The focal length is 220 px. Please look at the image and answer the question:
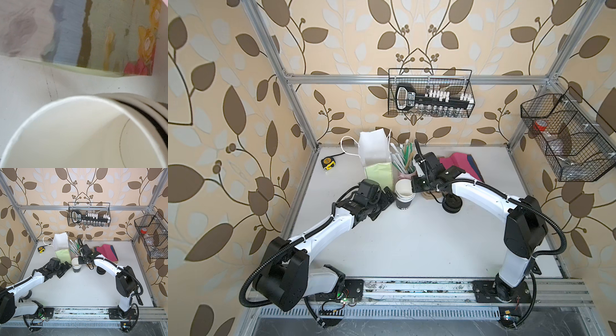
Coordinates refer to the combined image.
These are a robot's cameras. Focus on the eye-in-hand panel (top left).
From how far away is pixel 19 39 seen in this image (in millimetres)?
119

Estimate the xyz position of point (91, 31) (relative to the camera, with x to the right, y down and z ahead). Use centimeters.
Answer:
(0.5, -3.2, 15.3)

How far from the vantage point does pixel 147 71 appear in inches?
9.25

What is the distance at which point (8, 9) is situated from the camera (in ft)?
0.367

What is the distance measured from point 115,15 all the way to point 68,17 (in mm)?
48

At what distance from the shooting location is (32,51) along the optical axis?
0.411ft

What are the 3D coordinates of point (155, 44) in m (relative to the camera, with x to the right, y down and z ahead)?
(0.079, -0.042, 0.240)

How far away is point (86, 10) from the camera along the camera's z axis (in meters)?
0.145

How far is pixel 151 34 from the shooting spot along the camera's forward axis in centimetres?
23.0

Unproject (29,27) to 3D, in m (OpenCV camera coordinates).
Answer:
(-0.024, -0.026, 0.120)

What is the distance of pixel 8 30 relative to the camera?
11.4 cm

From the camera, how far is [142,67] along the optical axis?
0.738 feet

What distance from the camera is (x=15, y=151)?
132mm
